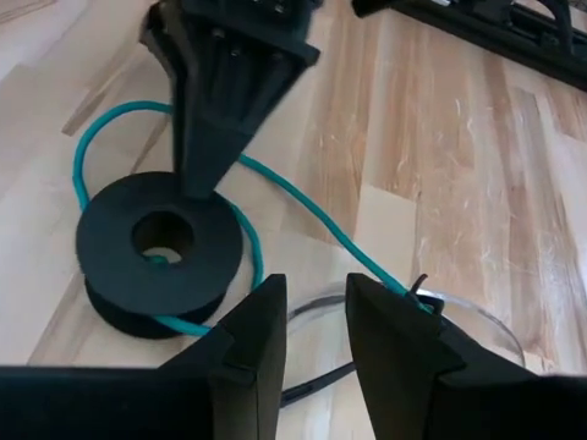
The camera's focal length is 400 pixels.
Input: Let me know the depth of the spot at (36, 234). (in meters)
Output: 0.177 m
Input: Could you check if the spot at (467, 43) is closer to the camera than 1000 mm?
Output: Yes
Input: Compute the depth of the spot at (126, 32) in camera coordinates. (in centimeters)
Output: 26.0 cm
